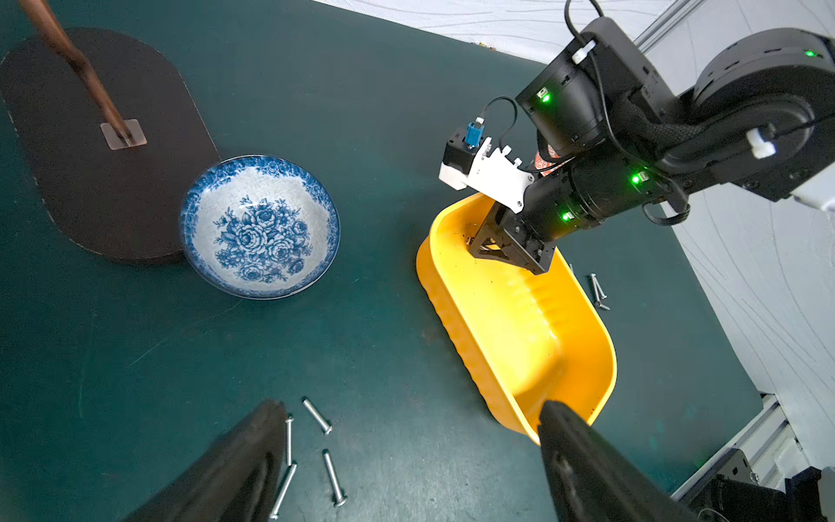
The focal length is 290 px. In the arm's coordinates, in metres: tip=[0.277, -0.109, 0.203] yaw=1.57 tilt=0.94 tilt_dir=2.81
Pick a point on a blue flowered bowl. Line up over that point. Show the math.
Blue flowered bowl: pixel (259, 220)
Spot straight below the gripper: (326, 399)
Gap right in the picture ≈ -0.078 m
Gap up in the picture ≈ 0.143 m
Picture right, in the arm's axes = (cos(yaw), sin(yaw)) = (cos(1.57), sin(1.57)) = (0.001, 1.000)
Picture up, in the arm's axes = (-sin(yaw), cos(yaw)) = (-1.000, 0.001)
Move = gap right · picture right + gap up · picture up = -0.078 · (0.001, 1.000) + 0.143 · (-1.000, 0.001) = (-0.143, -0.078) m
Goal = tip + move = (0.277, -0.109) + (-0.143, -0.078) = (0.134, -0.187) m
Distance to move = √((-0.143)² + (-0.078)²) = 0.163 m
Lined up before moving (within 0.02 m)? 0.163 ≥ 0.02, so no
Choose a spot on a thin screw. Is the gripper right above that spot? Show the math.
Thin screw: pixel (305, 401)
Spot straight below the gripper: (326, 399)
Gap right in the picture ≈ -0.017 m
Gap up in the picture ≈ -0.001 m
Picture right, in the arm's axes = (cos(yaw), sin(yaw)) = (cos(1.57), sin(1.57)) = (0.001, 1.000)
Picture up, in the arm's axes = (-sin(yaw), cos(yaw)) = (-1.000, 0.001)
Move = gap right · picture right + gap up · picture up = -0.017 · (0.001, 1.000) + (-0.001) · (-1.000, 0.001) = (0.001, -0.017) m
Goal = tip + move = (0.277, -0.109) + (0.001, -0.017) = (0.278, -0.126) m
Distance to move = √(0.001² + (-0.017)²) = 0.017 m
Lined up (within 0.02 m)? 0.017 < 0.02, so yes
